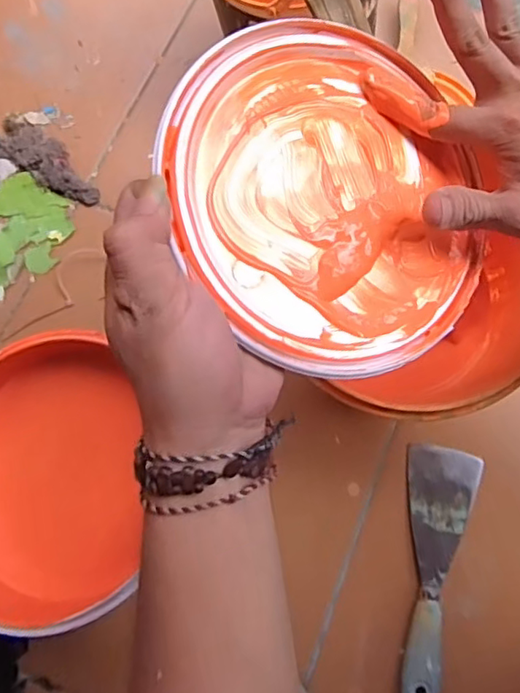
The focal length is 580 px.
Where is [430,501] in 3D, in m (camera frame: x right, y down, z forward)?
(0.161, 0.135, 0.557)

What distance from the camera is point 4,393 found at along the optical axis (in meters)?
0.462

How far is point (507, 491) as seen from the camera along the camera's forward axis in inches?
22.05

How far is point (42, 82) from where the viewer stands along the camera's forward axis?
0.669 metres

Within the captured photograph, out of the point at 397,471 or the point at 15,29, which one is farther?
the point at 15,29

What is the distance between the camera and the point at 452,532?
1.804 feet

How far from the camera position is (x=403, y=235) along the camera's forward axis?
288 millimetres

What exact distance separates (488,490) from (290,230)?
1.325 ft

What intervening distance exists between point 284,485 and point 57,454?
0.664 ft

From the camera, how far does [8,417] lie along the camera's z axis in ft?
1.523

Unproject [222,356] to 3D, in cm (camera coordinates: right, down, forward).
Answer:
(-1.3, 0.1, 23.9)

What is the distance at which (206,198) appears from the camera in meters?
0.254

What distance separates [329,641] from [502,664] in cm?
14.9

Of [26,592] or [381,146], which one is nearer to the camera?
[381,146]

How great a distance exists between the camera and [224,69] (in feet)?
0.838

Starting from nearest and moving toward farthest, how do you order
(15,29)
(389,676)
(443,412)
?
(443,412) < (389,676) < (15,29)

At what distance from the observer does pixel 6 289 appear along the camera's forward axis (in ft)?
2.081

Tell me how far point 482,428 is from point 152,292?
0.434 metres

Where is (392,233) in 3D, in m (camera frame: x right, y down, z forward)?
(0.068, -0.059, 0.285)

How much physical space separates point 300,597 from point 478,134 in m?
0.448

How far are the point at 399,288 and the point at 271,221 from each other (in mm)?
76

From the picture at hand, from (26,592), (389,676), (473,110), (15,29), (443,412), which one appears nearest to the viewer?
(473,110)
